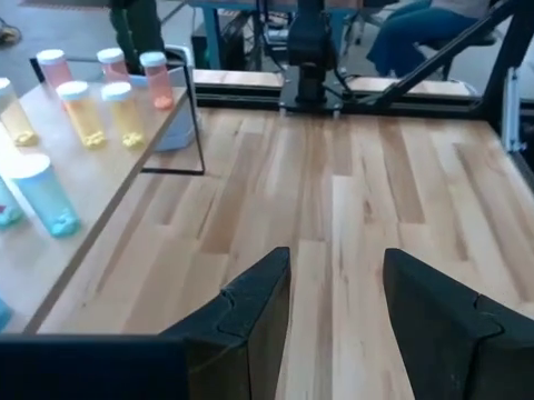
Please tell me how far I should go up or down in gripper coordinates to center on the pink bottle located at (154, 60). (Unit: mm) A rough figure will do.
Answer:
69 up
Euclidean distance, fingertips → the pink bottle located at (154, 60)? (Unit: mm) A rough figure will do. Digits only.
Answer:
381
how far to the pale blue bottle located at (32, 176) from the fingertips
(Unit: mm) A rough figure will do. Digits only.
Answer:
243
